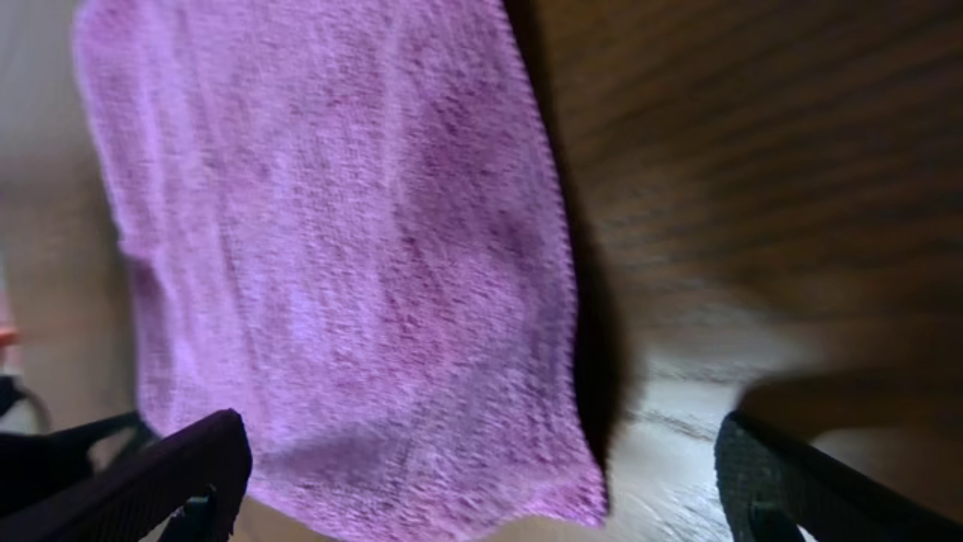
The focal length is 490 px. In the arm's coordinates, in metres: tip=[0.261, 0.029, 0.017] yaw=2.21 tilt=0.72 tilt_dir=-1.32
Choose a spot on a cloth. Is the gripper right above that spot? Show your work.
Cloth: at (322, 148)
Where the gripper would land: (538, 407)
Gap right in the image ≈ -0.091 m
Gap up in the image ≈ 0.062 m
Image right, in the arm's axes = (cos(yaw), sin(yaw)) = (cos(2.21), sin(2.21)) = (-0.597, 0.803)
Image up, in the arm's axes = (-sin(yaw), cos(yaw)) = (-0.803, -0.597)
Move = gap right × image right + gap up × image up = -0.091 × (-0.597, 0.803) + 0.062 × (-0.803, -0.597) = (0.005, -0.110) m
Goal = tip + move = (0.261, 0.029) + (0.005, -0.110) = (0.266, -0.081) m
Distance to move = √(0.005² + (-0.110)²) = 0.110 m
Lined up (within 0.02 m)? 0.110 ≥ 0.02, so no
